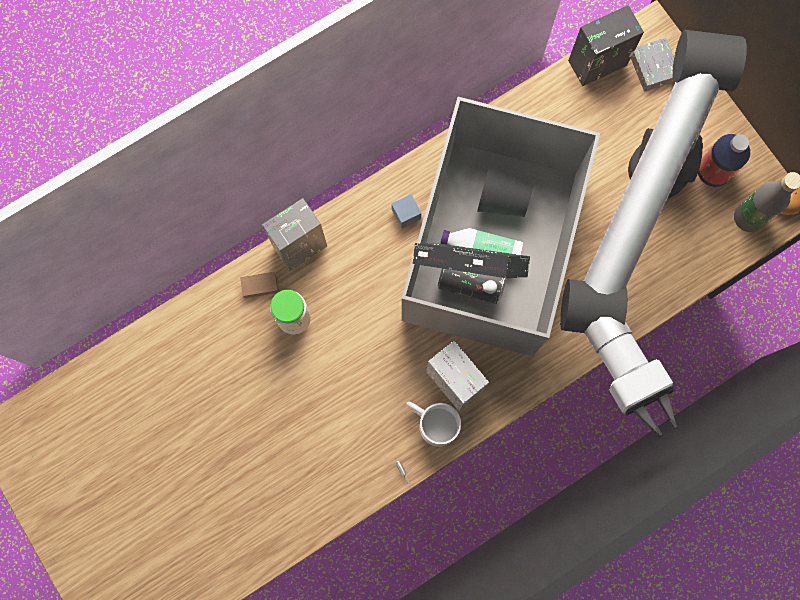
<question>Let me know the depth of the bottle near (724, 159). In m, please.</question>
<answer>1.9</answer>
<question>what depth is the box near (471, 260) at
In m, please.</question>
<answer>1.7</answer>
<question>camera to the cup near (504, 194) distance pls
In m, please.</question>
<answer>1.9</answer>
<question>Find the distance between pixel (559, 41) and the camera. In m, please.</question>
<answer>2.9</answer>
